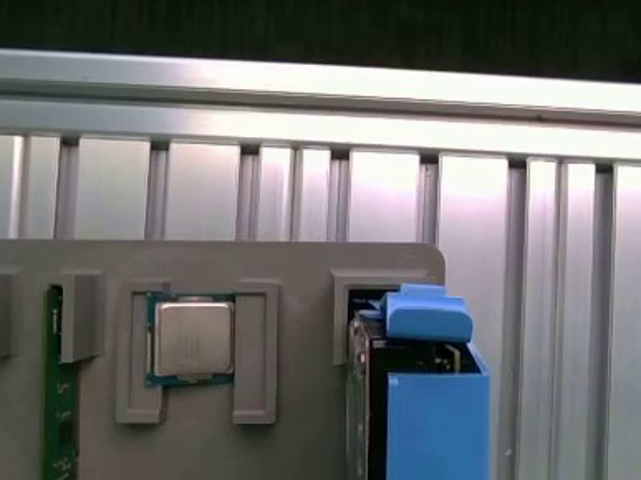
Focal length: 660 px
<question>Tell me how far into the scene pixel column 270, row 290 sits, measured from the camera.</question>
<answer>That's 27.2 cm.</answer>
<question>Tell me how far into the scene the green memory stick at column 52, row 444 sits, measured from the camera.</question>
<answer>That's 25.8 cm.</answer>
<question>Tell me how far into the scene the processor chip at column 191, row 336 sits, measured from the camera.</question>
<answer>That's 27.0 cm.</answer>
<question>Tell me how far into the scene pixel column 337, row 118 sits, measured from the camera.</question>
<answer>That's 29.2 cm.</answer>
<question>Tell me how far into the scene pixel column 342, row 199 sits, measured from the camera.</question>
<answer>That's 29.0 cm.</answer>
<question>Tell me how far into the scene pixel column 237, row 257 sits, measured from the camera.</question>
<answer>That's 28.0 cm.</answer>
